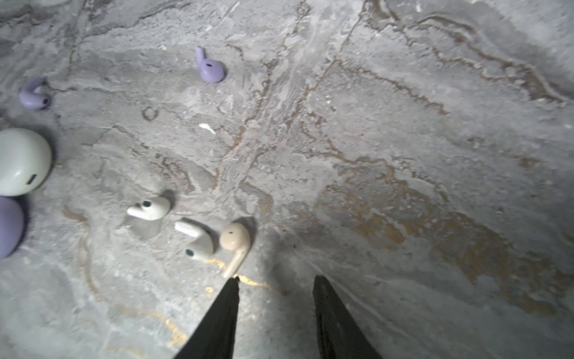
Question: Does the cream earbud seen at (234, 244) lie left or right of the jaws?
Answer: left

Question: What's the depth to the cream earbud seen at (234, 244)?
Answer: 11.9 centimetres

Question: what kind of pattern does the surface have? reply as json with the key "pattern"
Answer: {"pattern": "marbled grey with brown veins"}

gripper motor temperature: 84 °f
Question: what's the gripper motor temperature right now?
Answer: the gripper motor is at 84 °f.

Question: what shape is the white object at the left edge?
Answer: rounded, like a smooth pebble

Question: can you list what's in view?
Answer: earbuds, two rounded objects, gripper fingers, marbled surface

